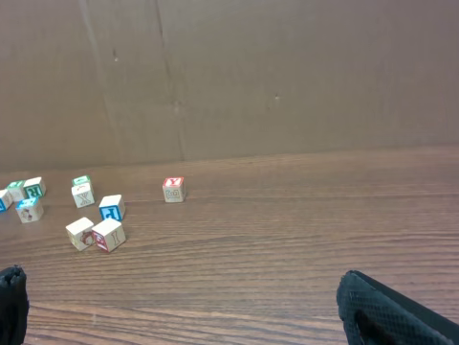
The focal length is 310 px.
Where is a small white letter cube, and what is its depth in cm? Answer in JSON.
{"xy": [79, 229], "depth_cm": 42.5}
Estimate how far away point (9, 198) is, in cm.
58.1
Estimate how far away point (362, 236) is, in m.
0.370
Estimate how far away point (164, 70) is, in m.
0.588
